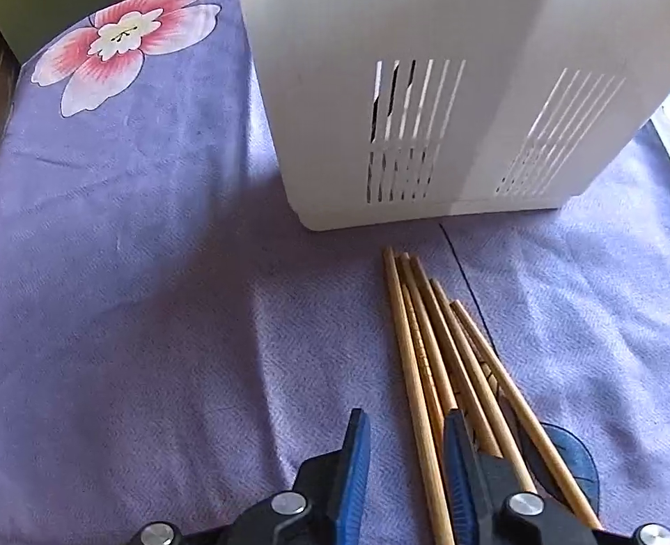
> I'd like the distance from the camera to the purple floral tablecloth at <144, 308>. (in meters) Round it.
Approx. 0.18 m.
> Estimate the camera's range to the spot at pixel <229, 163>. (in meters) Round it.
Approx. 0.20 m.
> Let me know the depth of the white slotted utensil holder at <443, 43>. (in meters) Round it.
Approx. 0.09 m.
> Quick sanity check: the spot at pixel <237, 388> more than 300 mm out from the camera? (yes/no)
No.
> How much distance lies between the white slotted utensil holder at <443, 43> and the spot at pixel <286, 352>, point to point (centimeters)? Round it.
Approx. 12 cm.
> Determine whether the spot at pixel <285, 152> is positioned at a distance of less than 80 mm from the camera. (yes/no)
No.
